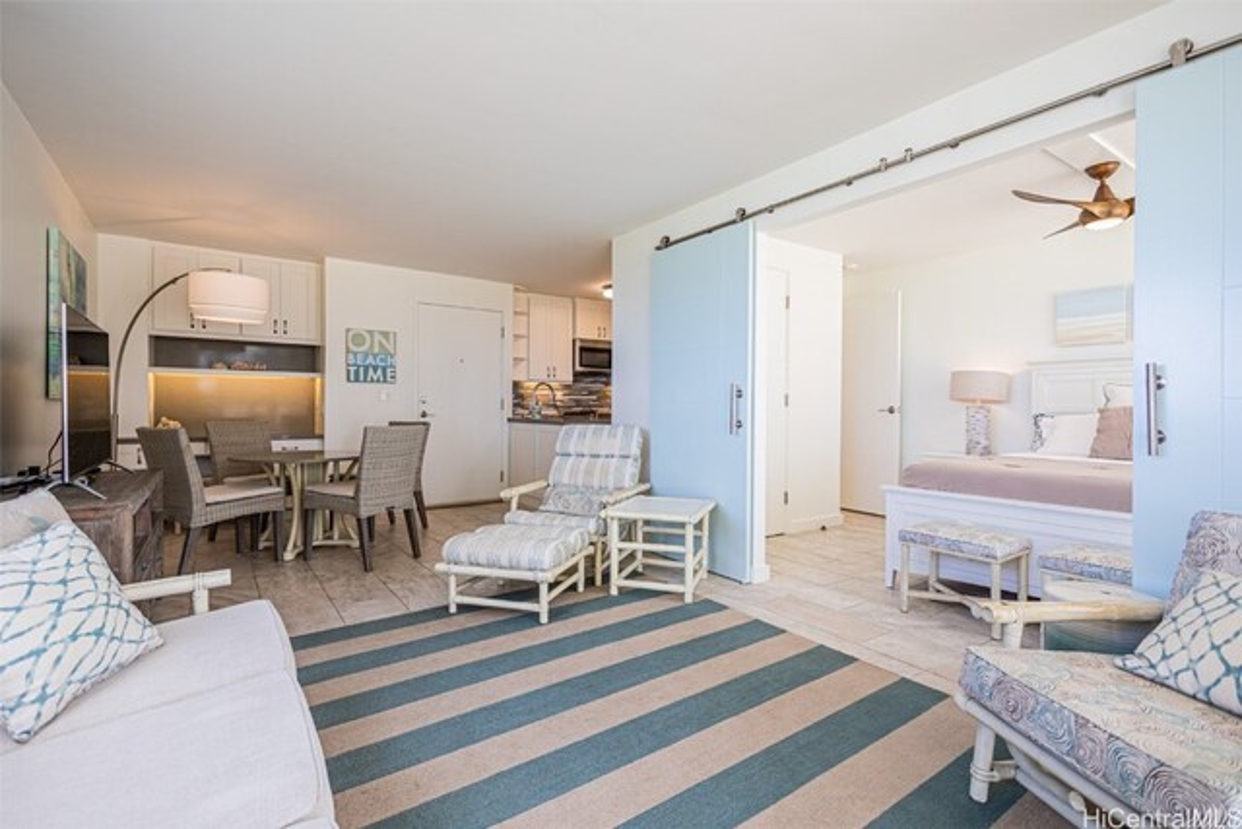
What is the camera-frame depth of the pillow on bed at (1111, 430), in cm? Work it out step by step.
Opposite edges: (1112, 407), (1112, 460)
True span parallel to the image plane ≈ 32.3 cm
Apparent span = 460 - 407 = 53 px
Focal length ≈ 580 px
Depth = focal length · true span / apparent span = 580 · 32.3 / 53 = 353.5 cm
